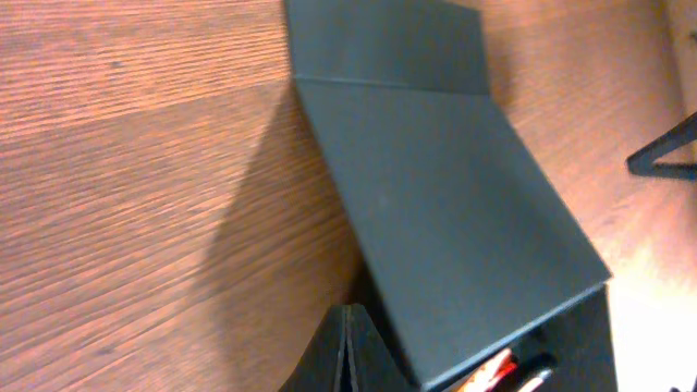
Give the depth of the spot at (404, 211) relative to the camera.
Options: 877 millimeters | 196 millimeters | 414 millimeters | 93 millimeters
196 millimeters
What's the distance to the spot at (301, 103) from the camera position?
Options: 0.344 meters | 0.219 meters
0.219 meters
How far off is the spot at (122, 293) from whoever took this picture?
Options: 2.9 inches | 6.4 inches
6.4 inches
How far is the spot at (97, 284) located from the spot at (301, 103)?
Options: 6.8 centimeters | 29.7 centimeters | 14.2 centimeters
14.2 centimeters
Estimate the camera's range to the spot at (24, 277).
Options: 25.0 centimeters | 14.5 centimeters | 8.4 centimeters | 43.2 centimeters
14.5 centimeters
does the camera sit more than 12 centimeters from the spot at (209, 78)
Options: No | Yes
Yes
